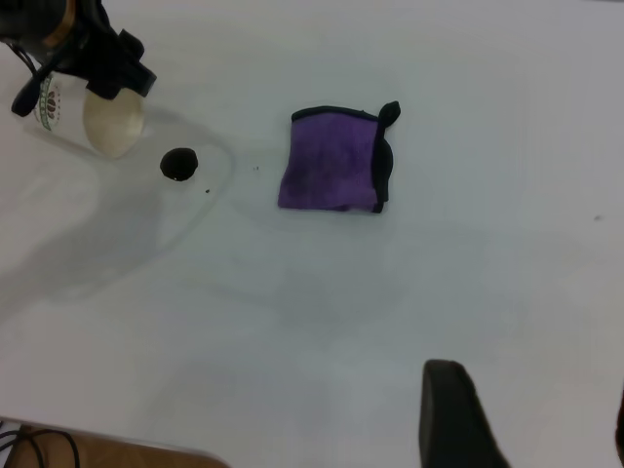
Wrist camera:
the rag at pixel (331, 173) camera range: 57.9 centimetres
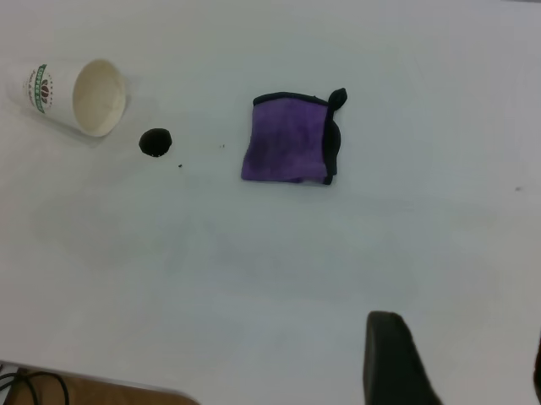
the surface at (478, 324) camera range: 48.0 centimetres
